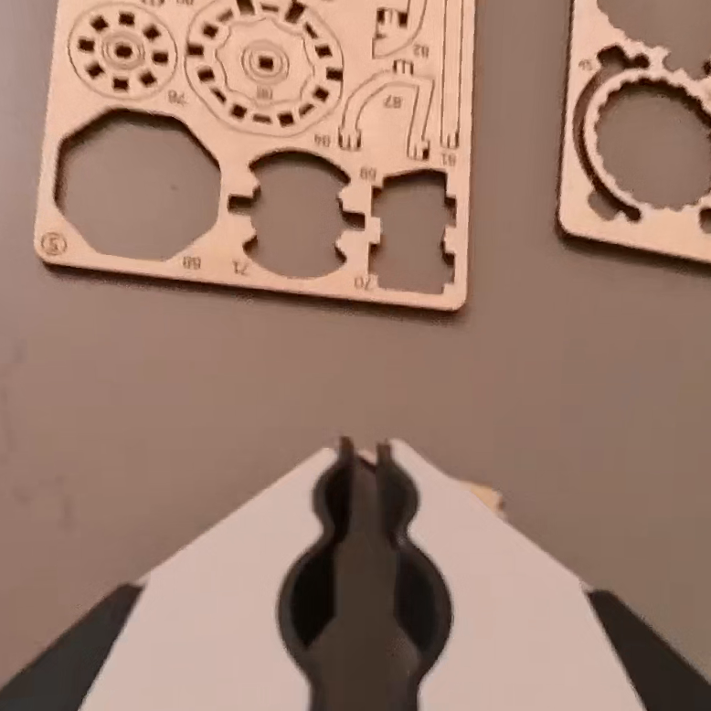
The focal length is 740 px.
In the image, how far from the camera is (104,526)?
0.143m

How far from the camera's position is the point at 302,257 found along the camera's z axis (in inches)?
6.67

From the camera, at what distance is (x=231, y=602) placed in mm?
88

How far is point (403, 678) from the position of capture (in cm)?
14.2

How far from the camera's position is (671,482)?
0.166 meters

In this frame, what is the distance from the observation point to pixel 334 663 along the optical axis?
0.141 meters

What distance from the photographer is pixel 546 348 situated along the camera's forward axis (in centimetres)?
17.2

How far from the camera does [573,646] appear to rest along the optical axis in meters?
0.080
